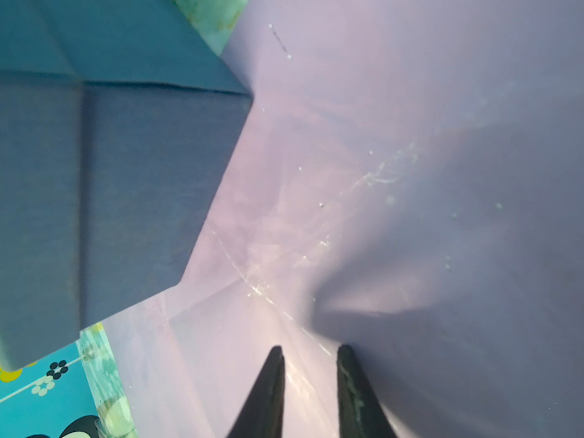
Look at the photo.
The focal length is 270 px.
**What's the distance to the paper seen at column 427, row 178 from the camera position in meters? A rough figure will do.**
~0.06 metres

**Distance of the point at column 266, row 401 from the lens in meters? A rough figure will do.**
~0.07 metres

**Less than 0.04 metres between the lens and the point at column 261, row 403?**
no

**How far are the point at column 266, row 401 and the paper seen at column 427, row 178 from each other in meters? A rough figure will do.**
~0.07 metres

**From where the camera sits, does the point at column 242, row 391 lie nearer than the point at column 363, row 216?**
no

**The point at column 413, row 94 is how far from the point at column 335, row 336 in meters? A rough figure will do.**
~0.08 metres

